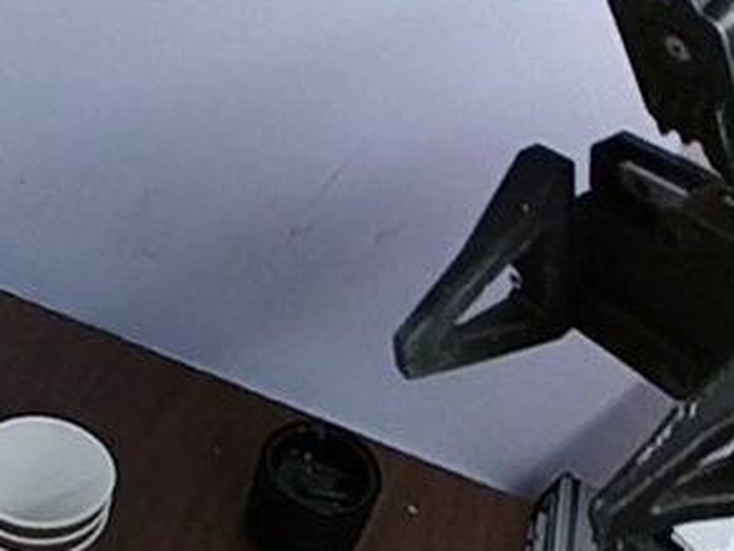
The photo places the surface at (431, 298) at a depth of 23.6 cm.
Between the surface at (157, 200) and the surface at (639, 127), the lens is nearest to the surface at (639, 127).
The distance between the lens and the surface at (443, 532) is 66.8 cm.
